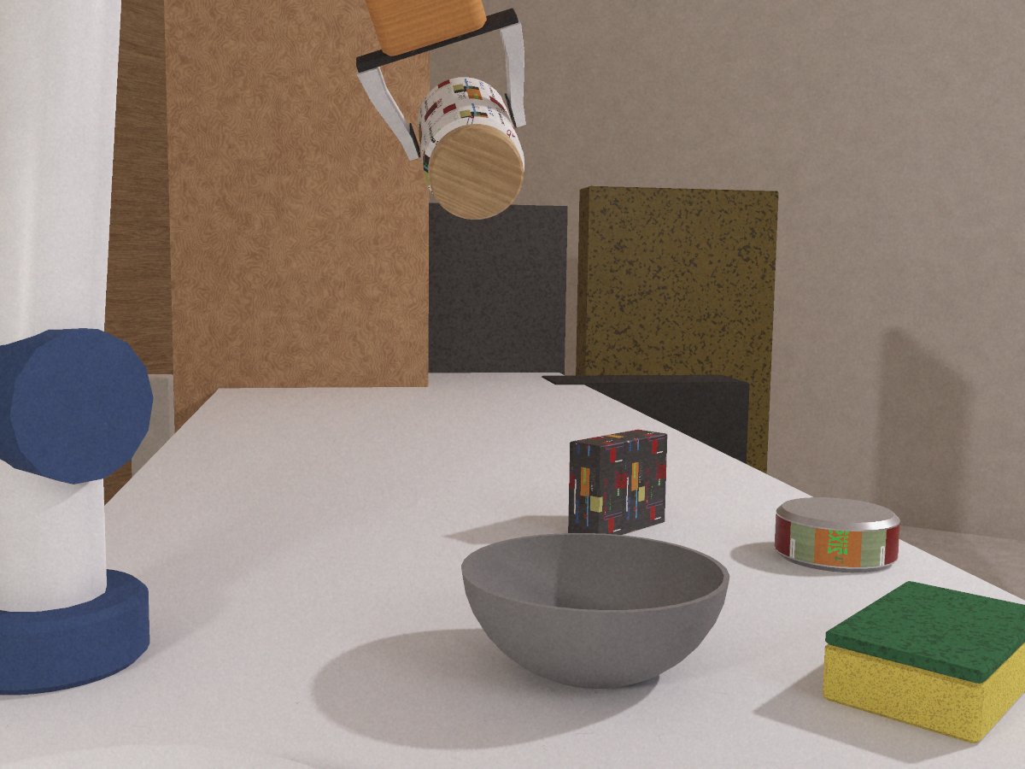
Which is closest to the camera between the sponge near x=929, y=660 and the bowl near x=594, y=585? I'd say the sponge.
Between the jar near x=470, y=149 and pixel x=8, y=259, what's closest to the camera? It's pixel x=8, y=259.
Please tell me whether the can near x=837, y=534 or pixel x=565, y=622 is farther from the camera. The can near x=837, y=534 is further away.
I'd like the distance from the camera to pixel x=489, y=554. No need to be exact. Depth: 0.56 meters.
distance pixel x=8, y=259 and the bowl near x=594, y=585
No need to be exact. About 0.35 meters, straight-line.
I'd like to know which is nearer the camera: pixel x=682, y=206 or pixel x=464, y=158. Pixel x=464, y=158, by the look of it.
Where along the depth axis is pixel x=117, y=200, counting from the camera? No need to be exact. Roughly 3.69 meters from the viewpoint.
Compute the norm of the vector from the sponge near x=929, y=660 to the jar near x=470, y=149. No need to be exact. Approximately 0.45 meters.
